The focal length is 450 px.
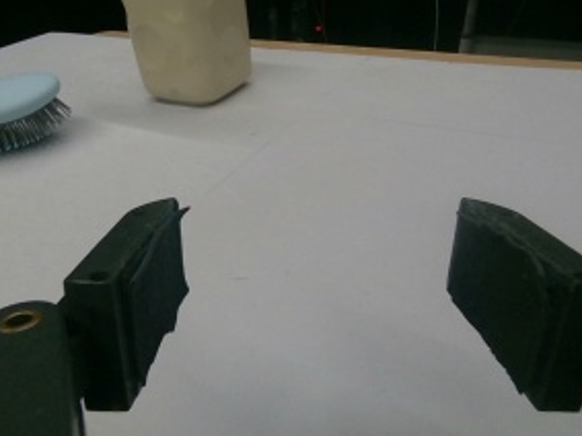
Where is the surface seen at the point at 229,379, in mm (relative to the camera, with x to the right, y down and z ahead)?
(-22, 59, 161)

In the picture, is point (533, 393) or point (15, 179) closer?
point (533, 393)

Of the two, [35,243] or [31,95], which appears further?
[31,95]

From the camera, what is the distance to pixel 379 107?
1.150 feet

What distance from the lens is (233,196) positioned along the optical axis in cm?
26.0

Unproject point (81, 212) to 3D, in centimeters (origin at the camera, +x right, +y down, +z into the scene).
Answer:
(-12.2, -0.3, 25.7)

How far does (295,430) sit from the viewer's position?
0.14 m

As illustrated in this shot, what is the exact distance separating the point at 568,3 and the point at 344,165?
1.52 m

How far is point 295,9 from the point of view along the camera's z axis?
6.150 feet

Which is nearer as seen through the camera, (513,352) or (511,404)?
(513,352)

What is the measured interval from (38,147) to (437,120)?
0.981 ft

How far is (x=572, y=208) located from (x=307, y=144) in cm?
16.0

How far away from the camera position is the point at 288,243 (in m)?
0.22

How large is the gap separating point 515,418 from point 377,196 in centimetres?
13.3

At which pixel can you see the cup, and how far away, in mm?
[186,33], 336 mm

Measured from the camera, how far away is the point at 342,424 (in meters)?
0.15

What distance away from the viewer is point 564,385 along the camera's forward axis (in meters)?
0.07

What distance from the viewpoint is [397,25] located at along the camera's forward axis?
1.61 metres
